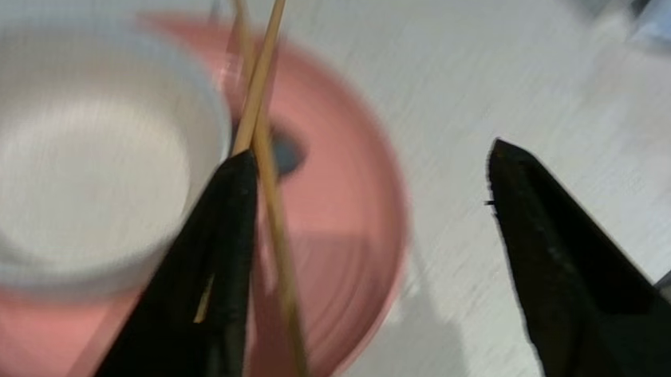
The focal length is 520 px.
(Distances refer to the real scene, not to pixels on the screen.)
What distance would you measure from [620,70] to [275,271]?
277mm

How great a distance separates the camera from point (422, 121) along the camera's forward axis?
0.291 m

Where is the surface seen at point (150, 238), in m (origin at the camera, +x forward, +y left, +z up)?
(0.222, 0.080, -0.021)

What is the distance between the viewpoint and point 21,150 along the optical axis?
8.61 inches

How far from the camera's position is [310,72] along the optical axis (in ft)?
0.903

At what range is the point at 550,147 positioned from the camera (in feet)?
0.981

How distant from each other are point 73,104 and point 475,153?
0.202 meters

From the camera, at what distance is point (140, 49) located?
0.716ft

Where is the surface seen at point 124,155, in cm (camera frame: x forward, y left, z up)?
(23.5, 9.7, 1.5)

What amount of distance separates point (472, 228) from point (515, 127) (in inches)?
3.00

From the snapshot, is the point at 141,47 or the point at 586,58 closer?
the point at 141,47

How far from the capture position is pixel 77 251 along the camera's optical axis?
0.213 m

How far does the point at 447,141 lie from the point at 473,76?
0.054 metres

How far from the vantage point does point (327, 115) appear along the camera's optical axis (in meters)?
0.269

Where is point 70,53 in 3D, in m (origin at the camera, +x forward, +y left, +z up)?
(0.219, 0.113, 0.058)

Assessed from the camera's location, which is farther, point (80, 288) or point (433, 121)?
point (433, 121)

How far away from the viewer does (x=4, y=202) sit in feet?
0.685

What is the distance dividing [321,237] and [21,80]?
0.144 meters

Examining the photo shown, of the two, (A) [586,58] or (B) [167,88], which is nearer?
(B) [167,88]

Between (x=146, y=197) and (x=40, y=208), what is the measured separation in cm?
4.2

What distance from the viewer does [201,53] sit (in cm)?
25.6
